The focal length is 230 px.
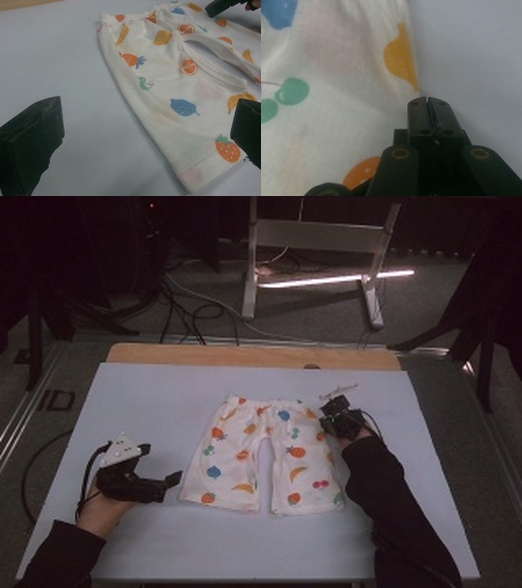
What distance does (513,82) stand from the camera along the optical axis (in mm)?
123

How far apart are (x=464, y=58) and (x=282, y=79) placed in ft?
0.313

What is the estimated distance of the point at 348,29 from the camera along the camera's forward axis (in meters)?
0.114

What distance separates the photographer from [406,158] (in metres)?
0.069

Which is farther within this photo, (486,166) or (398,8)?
(398,8)

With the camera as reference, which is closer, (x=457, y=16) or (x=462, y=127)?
(x=462, y=127)

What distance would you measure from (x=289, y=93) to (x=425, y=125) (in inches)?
2.77

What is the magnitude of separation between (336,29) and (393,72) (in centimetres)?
3.5

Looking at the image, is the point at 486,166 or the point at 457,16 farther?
the point at 457,16

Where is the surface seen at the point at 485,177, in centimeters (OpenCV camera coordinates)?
(2.5, 2.1, 5.9)

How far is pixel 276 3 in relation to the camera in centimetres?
11.0

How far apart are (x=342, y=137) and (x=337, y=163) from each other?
0.040ft

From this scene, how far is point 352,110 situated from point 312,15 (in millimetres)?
48

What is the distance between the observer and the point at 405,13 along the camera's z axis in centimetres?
9.8

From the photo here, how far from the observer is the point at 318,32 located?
0.368 ft

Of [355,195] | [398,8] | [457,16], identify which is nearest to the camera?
[355,195]

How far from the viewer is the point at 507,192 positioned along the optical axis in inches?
2.11

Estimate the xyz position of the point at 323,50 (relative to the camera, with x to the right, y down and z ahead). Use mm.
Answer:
(-33, -23, 113)

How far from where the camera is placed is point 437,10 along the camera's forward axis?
13.6cm

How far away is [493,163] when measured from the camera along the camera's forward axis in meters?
0.065

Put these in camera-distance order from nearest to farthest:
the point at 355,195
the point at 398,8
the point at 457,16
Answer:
the point at 355,195
the point at 398,8
the point at 457,16

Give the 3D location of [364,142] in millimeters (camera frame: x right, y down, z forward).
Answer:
(-12, 20, 105)

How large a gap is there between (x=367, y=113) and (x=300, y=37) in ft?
0.158
